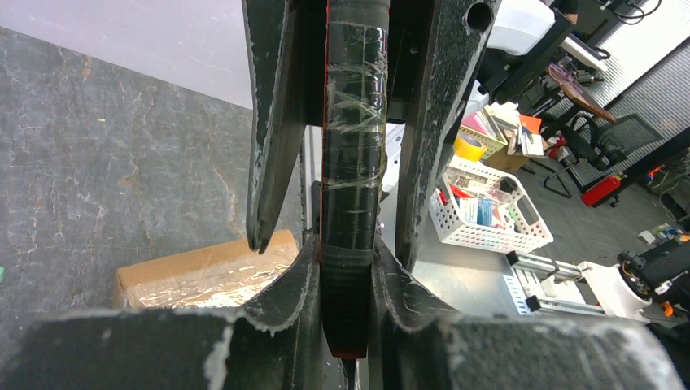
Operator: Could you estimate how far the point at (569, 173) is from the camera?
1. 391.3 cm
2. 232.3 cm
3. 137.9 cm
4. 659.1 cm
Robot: 1
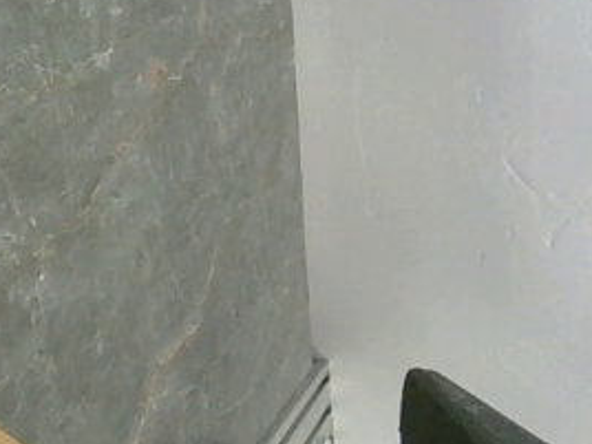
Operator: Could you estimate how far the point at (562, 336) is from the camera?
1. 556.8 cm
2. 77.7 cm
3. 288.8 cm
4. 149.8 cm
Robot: 2
